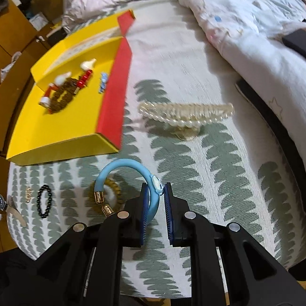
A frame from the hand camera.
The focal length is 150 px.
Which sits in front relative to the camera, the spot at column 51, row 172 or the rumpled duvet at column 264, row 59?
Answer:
the rumpled duvet at column 264, row 59
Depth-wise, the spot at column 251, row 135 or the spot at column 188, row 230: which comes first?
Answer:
the spot at column 188, row 230
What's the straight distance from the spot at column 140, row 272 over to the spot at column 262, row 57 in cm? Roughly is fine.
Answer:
35cm
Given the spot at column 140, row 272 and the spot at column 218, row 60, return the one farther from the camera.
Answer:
the spot at column 218, row 60
